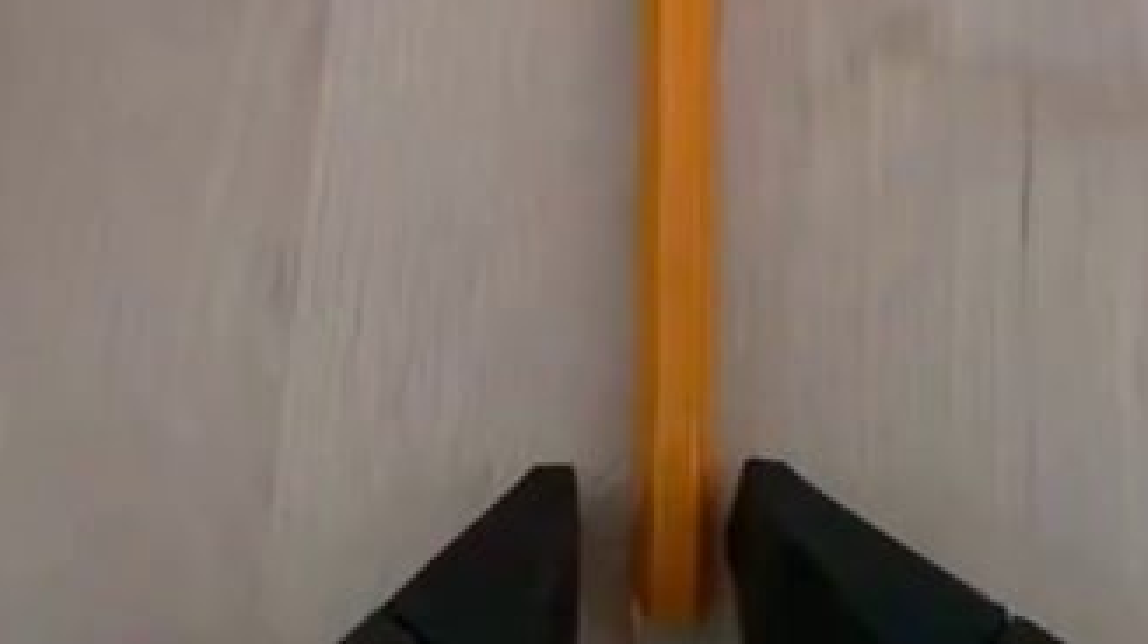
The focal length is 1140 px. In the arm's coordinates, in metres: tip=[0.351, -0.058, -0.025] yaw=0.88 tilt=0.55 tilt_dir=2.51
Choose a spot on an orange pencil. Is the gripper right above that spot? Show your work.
Orange pencil: at (670, 397)
Spot straight below the gripper: (657, 533)
Error right in the picture ≈ 0.000 m
Error up in the picture ≈ 0.011 m
Picture right, in the arm's axes = (cos(yaw), sin(yaw)) = (cos(0.88), sin(0.88)) = (0.637, 0.771)
Picture up, in the arm's axes = (-sin(yaw), cos(yaw)) = (-0.771, 0.637)
Move = error right × picture right + error up × picture up = 0.000 × (0.637, 0.771) + 0.011 × (-0.771, 0.637) = (-0.008, 0.007) m
Target = tip + move = (0.351, -0.058) + (-0.008, 0.007) = (0.343, -0.051) m
Length of the move = √((-0.008)² + 0.007²) = 0.011 m
Lined up (within 0.02 m)? 0.011 < 0.02, so yes
